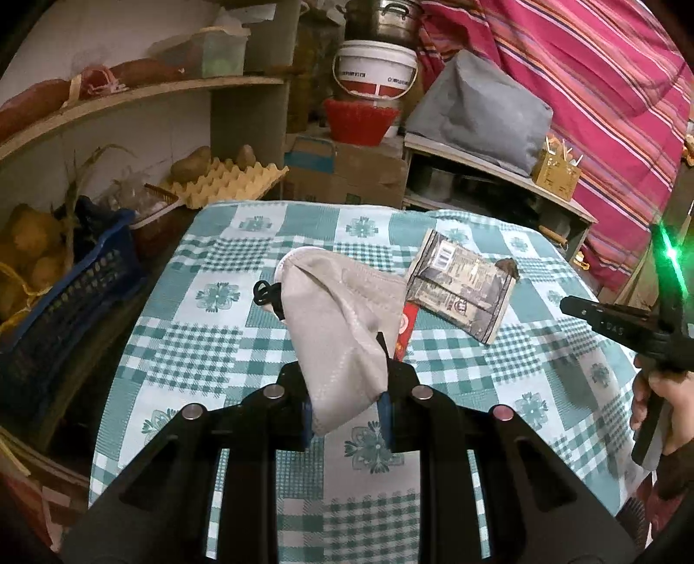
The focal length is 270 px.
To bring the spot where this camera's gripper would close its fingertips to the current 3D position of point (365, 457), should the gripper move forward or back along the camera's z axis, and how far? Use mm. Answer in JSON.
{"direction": "forward", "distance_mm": 30}

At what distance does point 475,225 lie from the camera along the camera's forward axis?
0.46 m

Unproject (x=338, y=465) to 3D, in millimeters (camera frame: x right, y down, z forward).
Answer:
(-6, 133, 154)

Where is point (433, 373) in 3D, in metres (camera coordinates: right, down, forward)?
(0.078, 0.088, 0.223)

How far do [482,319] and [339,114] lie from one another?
675 millimetres

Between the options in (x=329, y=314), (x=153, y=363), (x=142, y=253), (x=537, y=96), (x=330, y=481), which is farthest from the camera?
(x=537, y=96)

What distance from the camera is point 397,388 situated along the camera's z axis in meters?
0.08

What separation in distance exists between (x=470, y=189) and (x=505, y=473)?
3.825ft

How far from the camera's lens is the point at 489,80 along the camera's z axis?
2.014 ft

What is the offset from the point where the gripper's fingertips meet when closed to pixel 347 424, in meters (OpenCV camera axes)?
(0.001, 0.077, 0.049)

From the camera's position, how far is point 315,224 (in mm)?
385

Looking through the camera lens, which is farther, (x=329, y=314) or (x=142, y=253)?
(x=142, y=253)

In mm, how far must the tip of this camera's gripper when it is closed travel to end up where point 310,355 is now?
45

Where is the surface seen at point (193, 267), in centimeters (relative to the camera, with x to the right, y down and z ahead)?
(-18.5, -1.0, 28.6)

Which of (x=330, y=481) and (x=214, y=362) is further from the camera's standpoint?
(x=214, y=362)

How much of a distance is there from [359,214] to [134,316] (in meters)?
0.39

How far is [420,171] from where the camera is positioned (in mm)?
866

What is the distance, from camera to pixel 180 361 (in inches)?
7.63

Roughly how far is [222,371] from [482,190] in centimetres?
112.8

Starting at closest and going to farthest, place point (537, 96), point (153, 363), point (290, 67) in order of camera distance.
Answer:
point (153, 363)
point (290, 67)
point (537, 96)

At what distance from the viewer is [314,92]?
2.736ft

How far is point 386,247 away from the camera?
370 millimetres

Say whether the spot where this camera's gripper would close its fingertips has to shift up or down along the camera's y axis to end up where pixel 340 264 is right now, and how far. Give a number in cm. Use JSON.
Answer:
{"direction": "up", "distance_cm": 4.0}

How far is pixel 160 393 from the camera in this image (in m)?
0.17

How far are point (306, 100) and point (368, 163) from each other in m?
0.37

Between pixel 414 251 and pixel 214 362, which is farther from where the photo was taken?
pixel 414 251

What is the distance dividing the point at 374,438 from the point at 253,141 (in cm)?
77.9
